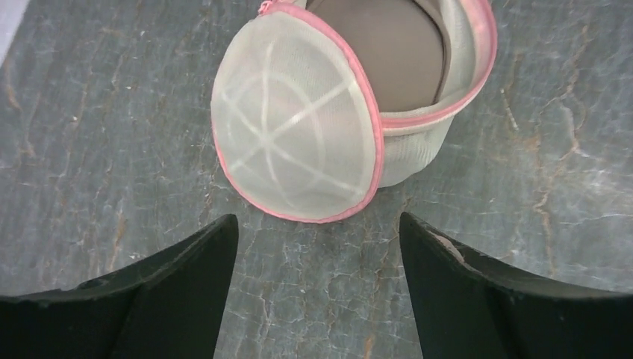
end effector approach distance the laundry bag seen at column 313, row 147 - 6.1 cm
